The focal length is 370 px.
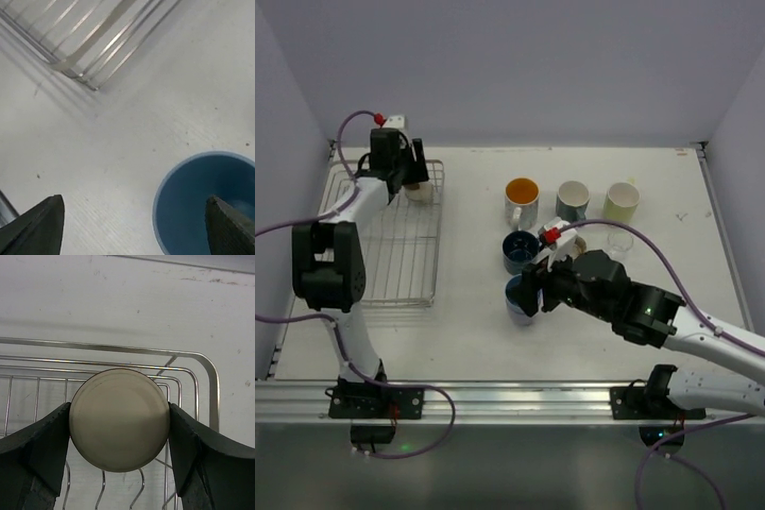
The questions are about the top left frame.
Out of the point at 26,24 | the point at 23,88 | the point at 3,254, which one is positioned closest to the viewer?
the point at 3,254

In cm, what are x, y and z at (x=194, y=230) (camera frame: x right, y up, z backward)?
(5.1, -7.8, -27.1)

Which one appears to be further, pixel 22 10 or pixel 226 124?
pixel 22 10

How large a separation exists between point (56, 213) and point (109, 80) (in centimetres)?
33.3

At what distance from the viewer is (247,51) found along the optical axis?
41.1 centimetres

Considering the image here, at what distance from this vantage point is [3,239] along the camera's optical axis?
9.7cm

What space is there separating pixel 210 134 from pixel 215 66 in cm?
8.1

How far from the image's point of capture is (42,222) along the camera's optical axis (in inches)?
4.58

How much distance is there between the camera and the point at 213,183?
0.873 feet

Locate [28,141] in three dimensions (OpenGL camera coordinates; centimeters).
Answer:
(-12.4, -1.9, -46.0)

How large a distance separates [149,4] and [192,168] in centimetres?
29.8

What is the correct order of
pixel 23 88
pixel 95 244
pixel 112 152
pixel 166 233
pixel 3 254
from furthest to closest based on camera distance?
1. pixel 23 88
2. pixel 112 152
3. pixel 95 244
4. pixel 166 233
5. pixel 3 254

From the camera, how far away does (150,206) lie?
38.1 cm

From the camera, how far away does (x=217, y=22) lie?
0.44m

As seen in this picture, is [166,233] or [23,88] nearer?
[166,233]

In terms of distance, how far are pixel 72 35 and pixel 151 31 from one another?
109 mm

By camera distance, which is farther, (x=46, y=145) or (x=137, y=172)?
(x=46, y=145)

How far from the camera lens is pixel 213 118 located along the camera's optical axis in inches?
15.52

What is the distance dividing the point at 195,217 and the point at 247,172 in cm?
6.0

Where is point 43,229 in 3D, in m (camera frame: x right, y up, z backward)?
(-0.027, -0.033, -0.116)

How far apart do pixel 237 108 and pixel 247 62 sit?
0.06 metres

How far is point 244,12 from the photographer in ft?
1.41

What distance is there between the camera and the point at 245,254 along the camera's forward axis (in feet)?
0.31
